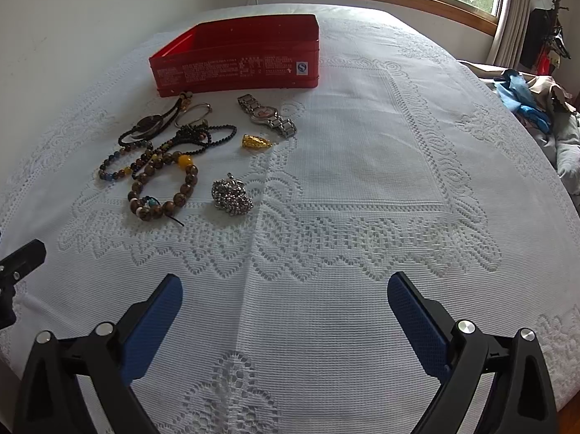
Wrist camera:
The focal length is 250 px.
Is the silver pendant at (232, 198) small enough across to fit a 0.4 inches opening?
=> no
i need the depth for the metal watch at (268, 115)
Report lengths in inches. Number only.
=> 10.4
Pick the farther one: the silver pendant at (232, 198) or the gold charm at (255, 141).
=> gold charm
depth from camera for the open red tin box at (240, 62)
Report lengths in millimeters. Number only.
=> 292
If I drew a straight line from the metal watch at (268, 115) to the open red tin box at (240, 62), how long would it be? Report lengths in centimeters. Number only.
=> 10.2
